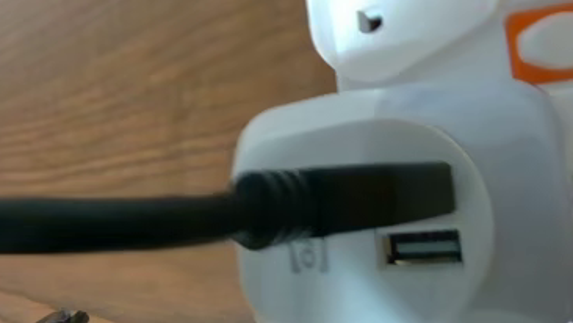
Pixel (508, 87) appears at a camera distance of 0.082 metres.
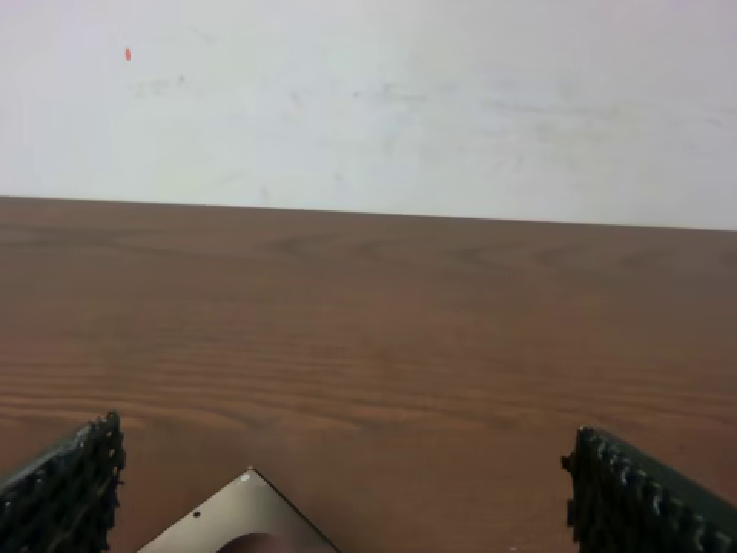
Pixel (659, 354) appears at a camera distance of 0.425 metres.
